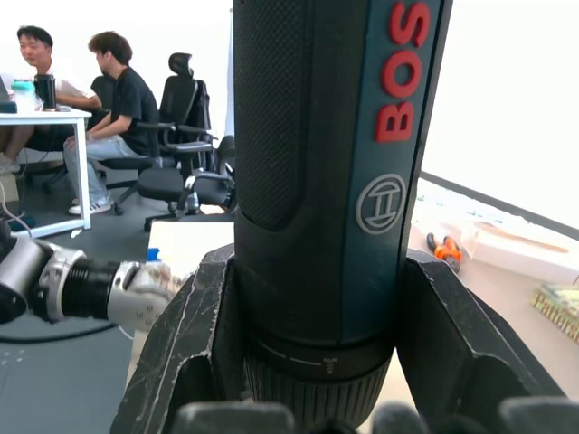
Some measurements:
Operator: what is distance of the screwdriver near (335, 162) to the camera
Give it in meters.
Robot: 0.057
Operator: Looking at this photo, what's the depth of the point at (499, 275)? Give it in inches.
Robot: 24.7
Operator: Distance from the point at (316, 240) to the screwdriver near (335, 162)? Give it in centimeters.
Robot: 1.4
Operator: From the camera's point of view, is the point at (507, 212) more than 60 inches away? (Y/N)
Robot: N
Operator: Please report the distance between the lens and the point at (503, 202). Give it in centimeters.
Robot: 97.6
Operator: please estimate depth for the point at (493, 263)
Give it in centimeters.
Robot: 65.7
